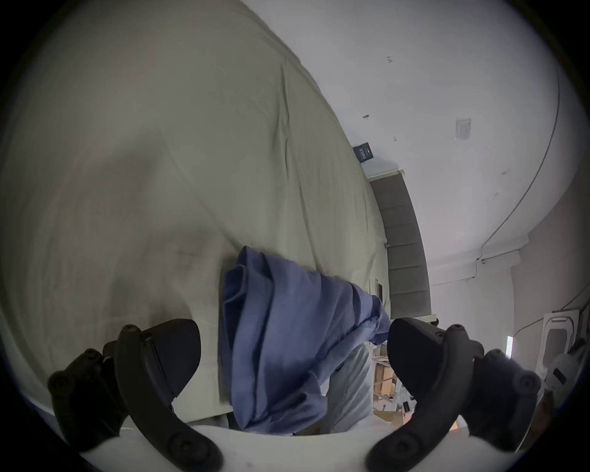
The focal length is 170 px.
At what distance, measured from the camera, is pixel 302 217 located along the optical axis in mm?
258

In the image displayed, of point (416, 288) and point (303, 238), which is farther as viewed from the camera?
point (416, 288)

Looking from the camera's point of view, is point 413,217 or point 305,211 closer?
point 305,211

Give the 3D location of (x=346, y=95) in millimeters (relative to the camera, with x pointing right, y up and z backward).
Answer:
(311, 858, -806)

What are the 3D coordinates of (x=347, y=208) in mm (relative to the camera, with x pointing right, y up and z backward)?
(154, 82, -496)

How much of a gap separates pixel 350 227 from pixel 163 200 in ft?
1.521

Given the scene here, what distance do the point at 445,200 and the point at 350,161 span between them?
181.6cm

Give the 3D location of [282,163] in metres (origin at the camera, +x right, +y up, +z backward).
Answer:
(-0.018, 0.106, -0.237)

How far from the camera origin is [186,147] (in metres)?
0.115

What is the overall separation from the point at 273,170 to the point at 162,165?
14.1 centimetres

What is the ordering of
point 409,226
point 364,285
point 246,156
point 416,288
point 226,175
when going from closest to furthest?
point 226,175
point 246,156
point 364,285
point 416,288
point 409,226

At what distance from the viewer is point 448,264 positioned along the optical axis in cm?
200.4

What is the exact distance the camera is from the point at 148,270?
3.24 inches

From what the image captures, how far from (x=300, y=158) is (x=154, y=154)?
24.0 cm

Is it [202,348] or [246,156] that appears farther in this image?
[246,156]

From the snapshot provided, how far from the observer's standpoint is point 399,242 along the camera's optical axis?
1.087m

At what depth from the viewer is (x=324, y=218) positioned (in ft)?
1.087

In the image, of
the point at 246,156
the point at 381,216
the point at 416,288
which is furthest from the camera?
the point at 381,216

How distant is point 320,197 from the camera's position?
330 mm

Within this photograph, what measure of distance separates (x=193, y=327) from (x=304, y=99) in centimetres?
55.4

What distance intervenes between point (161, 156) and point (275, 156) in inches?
6.09

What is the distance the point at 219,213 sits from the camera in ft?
0.453

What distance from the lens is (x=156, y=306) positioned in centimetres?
8.1
